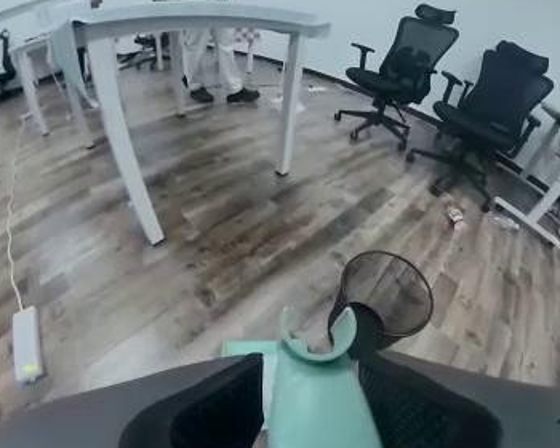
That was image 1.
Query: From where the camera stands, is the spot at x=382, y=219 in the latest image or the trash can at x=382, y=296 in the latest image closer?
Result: trash can at x=382, y=296 in the latest image
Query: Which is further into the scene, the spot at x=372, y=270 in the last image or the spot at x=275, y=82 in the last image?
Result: spot at x=275, y=82 in the last image
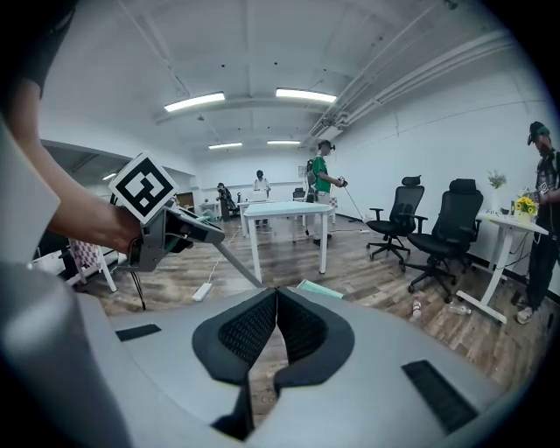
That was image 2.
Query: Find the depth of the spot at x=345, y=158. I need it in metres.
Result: 3.84
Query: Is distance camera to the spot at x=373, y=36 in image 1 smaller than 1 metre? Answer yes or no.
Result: no
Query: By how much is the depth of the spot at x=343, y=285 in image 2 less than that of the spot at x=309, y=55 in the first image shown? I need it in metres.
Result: 2.00
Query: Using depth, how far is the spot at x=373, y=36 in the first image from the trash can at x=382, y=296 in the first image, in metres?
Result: 3.13
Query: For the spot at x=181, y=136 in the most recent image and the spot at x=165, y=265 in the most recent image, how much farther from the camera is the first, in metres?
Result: 1.91
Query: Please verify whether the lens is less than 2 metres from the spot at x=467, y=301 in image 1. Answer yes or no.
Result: yes
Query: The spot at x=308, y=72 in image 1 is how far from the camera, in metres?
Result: 3.30
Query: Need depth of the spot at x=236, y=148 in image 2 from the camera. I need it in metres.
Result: 5.21
